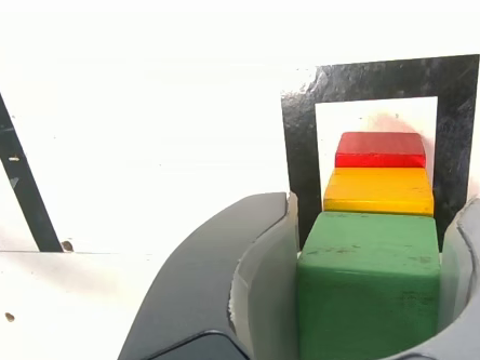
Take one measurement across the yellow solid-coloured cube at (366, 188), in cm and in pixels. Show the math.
Actual size ≈ 4.0 cm
Edges: (327, 187), (431, 192)
Size in pixels = √((431 - 327)² + (192 - 187)²) = 104 px
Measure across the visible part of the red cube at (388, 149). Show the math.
Actual size ≈ 3.9 cm
Edges: (337, 149), (424, 149)
Size in pixels = 424 - 337 = 87 px
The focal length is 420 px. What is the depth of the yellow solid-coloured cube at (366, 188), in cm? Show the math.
Depth = focal length × actual size / size in pixels = 420 × 4.0 / 104 = 16.2 cm
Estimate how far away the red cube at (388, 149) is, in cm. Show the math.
Depth = focal length × actual size / size in pixels = 420 × 3.9 / 87 = 18.8 cm
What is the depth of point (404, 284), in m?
0.113
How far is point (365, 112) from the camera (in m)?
0.217
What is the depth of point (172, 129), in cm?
24.1
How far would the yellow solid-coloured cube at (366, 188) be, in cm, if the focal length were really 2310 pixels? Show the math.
Depth = focal length × actual size / size in pixels = 2310 × 4.0 / 104 = 88.8 cm
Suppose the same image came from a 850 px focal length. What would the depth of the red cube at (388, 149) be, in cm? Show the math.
Depth = focal length × actual size / size in pixels = 850 × 3.9 / 87 = 38.1 cm
